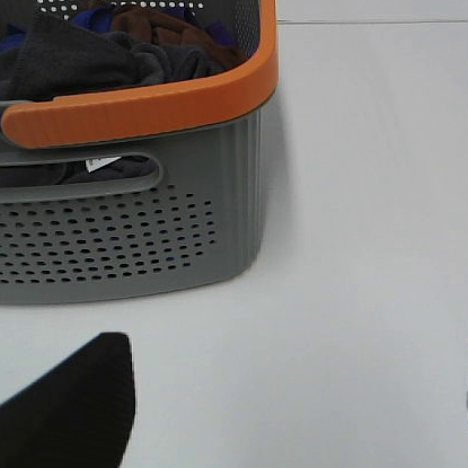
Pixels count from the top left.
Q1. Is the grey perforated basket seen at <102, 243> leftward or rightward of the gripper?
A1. left

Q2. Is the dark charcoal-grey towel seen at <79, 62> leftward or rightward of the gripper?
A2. left

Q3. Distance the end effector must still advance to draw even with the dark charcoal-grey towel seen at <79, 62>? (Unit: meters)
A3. approximately 0.321 meters

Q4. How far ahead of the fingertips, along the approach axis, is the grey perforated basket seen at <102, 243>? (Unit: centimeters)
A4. approximately 23.6 centimeters

